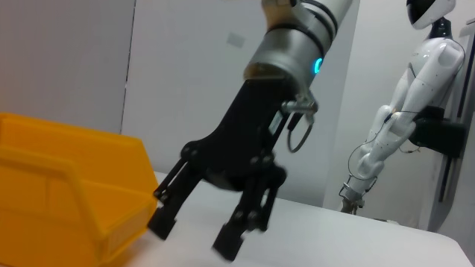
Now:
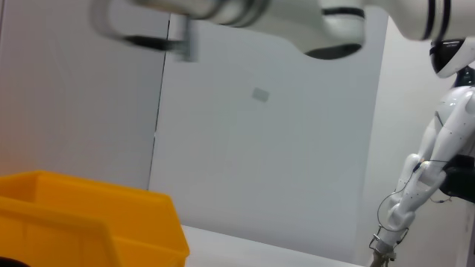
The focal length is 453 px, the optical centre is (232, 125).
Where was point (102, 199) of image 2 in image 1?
[70, 142]
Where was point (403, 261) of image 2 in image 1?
[371, 208]
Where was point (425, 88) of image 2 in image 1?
[400, 40]
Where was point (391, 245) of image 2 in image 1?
[359, 193]
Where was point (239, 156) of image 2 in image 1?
[213, 103]
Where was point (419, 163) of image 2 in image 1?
[390, 114]
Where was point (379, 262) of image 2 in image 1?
[348, 209]
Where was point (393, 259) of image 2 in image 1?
[361, 206]
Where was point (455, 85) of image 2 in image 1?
[429, 36]
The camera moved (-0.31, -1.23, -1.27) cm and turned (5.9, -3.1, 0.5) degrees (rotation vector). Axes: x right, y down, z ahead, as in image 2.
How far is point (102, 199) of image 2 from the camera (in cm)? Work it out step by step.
Match in image 1: (70, 142)
Lens distortion: small
Corrected for the turn = (70, 142) rotated by (-5.9, 3.1, -0.5) degrees = (96, 190)
Shift in y = 190 - 199 = -9 px, too small to triangulate
Depth ≈ 54.8 cm
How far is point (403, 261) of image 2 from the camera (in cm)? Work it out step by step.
Match in image 1: (371, 208)
Lens distortion: small
Corrected for the turn = (371, 208) rotated by (-5.9, 3.1, -0.5) degrees = (403, 258)
Shift in y = 258 - 261 = -3 px, too small to triangulate
Depth ≈ 227.6 cm
